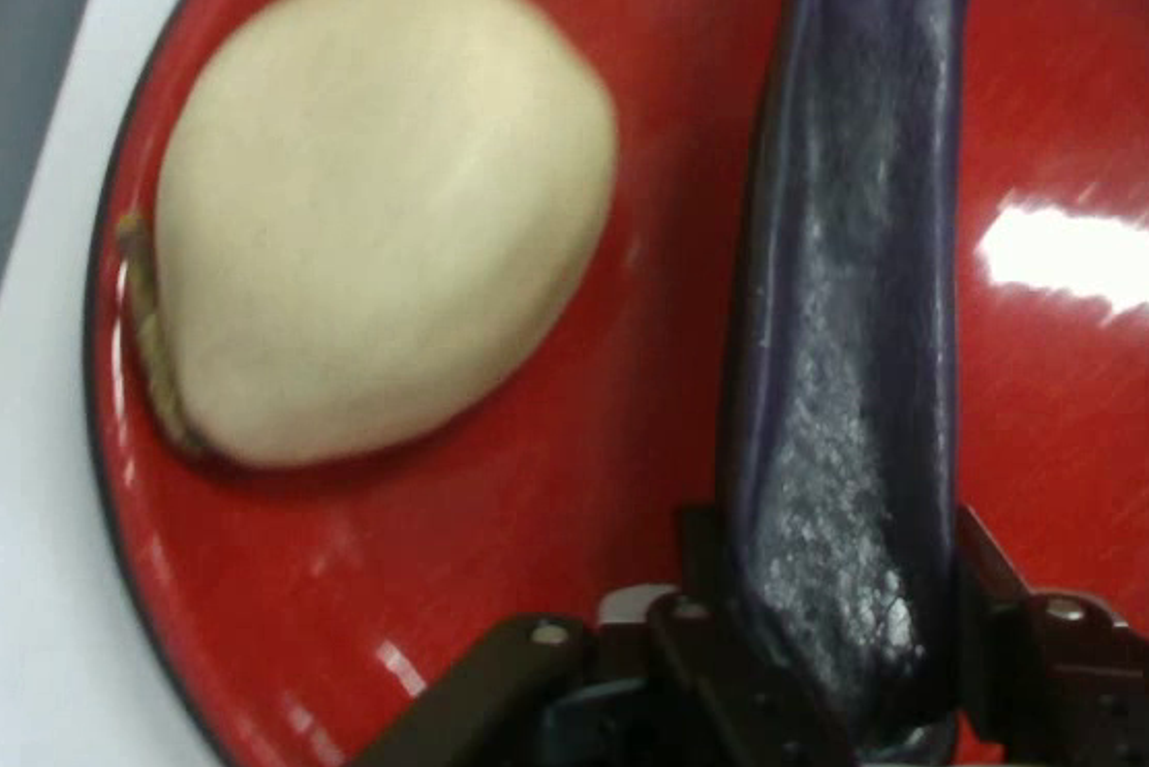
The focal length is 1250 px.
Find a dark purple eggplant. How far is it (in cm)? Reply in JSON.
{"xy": [837, 410], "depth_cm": 16.7}
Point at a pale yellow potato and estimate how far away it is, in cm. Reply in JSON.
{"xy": [383, 197], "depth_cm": 19.6}
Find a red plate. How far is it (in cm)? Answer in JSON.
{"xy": [306, 596], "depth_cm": 23.3}
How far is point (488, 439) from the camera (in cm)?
24.7
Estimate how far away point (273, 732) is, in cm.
21.3
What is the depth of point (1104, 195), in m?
0.247
